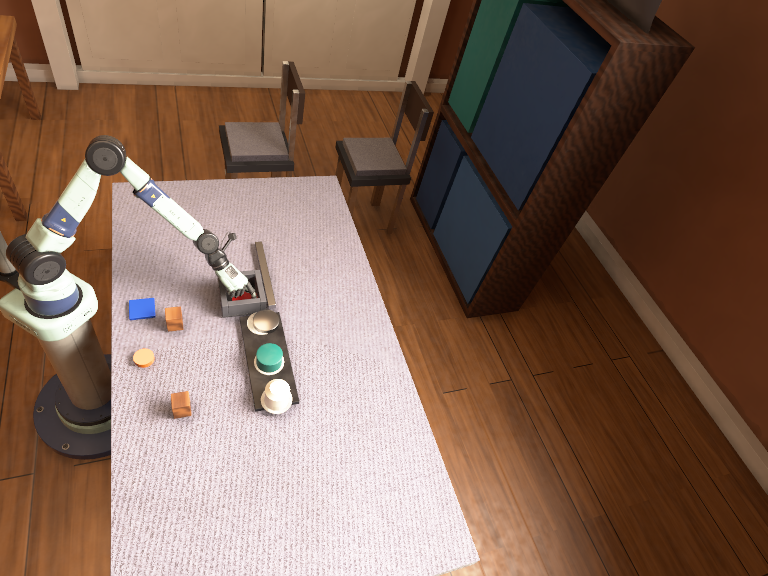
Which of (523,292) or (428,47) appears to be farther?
(428,47)

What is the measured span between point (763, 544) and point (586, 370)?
1.13m

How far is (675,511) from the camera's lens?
2525 mm

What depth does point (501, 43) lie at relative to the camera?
96.62 inches

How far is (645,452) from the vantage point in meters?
2.70

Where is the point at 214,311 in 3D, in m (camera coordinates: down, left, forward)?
(0.083, 0.598, 1.820)

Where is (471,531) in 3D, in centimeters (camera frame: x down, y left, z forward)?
(106.8, -38.4, 226.3)

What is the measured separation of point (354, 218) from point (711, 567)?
263.8 centimetres

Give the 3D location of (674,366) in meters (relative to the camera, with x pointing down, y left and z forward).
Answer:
(0.477, -1.765, 3.135)

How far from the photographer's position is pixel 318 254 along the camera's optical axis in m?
2.10

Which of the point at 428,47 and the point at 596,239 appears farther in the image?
the point at 428,47

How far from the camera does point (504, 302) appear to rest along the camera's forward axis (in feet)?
9.91

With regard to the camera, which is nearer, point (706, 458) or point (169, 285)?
point (169, 285)

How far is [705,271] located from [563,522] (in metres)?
1.71

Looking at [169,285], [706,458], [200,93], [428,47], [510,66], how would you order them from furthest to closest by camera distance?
1. [428,47]
2. [200,93]
3. [706,458]
4. [510,66]
5. [169,285]

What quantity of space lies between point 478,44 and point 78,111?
2.69 m

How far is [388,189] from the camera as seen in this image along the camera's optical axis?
11.958 ft

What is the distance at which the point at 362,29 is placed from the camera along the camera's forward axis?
401.8 centimetres

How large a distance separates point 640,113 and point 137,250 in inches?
81.00

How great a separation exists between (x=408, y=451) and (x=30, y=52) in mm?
3846

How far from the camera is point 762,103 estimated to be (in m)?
2.63

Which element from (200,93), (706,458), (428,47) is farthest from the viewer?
(428,47)

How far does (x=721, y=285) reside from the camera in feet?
9.65
